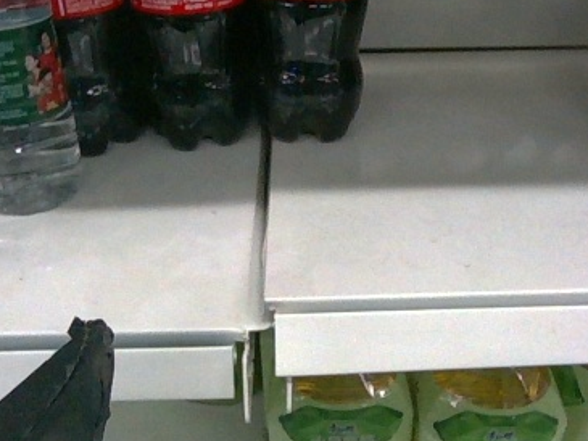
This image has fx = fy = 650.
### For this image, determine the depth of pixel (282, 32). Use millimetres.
419 millimetres

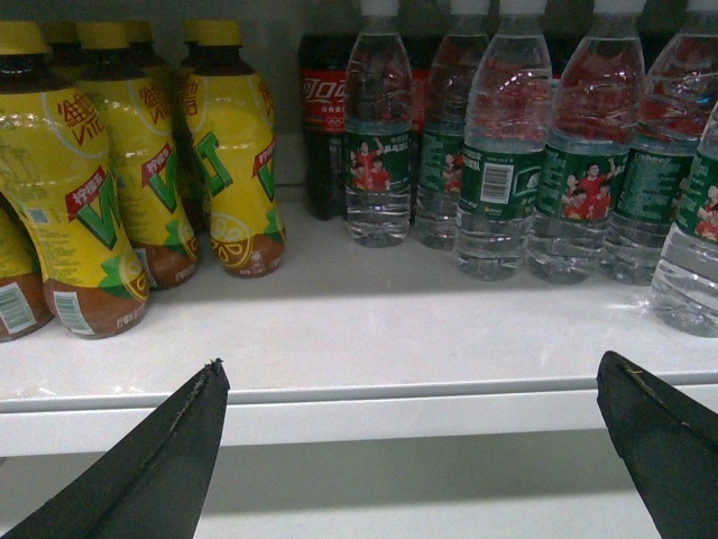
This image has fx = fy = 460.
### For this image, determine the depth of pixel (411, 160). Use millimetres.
437 millimetres

